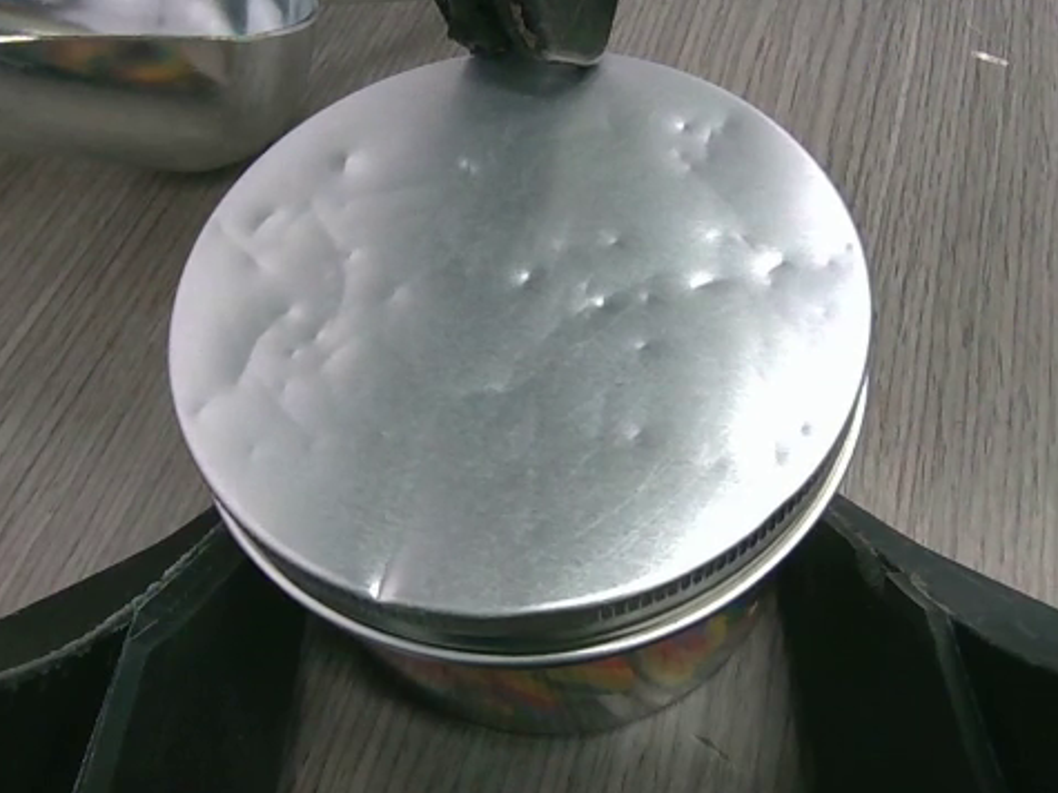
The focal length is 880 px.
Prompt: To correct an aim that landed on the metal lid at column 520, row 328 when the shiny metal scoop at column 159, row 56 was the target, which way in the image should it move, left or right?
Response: left

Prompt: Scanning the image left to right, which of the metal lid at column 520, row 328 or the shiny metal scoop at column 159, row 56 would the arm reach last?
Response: the metal lid

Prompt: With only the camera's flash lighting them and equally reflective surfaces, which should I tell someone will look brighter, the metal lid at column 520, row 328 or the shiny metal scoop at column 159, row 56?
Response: the metal lid

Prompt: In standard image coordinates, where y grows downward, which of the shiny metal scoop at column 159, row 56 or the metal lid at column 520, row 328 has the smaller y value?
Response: the shiny metal scoop

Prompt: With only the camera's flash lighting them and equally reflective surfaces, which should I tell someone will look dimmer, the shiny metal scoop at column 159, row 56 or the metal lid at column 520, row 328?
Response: the shiny metal scoop

